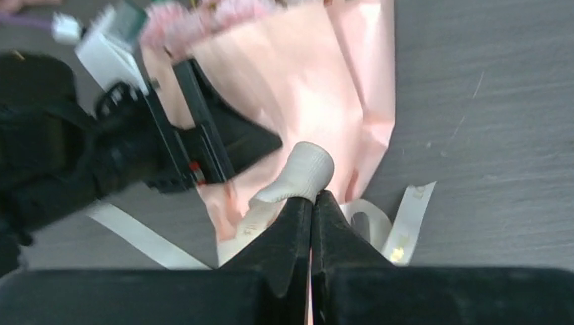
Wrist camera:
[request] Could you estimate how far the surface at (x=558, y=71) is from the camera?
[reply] 40.8 cm.
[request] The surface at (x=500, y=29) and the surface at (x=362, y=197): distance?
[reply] roughly 22.8 cm
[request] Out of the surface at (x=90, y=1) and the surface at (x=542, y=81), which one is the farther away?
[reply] The surface at (x=90, y=1) is further.
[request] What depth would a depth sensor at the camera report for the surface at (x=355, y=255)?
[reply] Depth: 8.7 cm.
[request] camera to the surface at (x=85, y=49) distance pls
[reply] Around 33.9 cm.
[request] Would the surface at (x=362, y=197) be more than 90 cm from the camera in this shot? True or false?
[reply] False.
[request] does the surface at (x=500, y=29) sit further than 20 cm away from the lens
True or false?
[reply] True.
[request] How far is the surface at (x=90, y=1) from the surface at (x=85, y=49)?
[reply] roughly 26.8 cm
